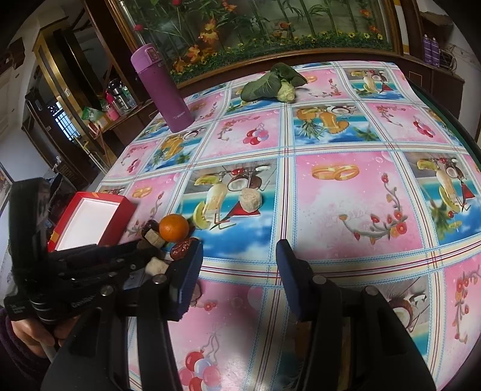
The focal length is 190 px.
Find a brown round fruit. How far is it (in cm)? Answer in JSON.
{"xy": [174, 226], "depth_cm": 17.5}
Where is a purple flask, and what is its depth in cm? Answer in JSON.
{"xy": [147, 63], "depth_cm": 26.4}
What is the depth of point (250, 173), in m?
0.219
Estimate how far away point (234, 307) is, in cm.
12.9
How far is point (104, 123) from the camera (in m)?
1.436
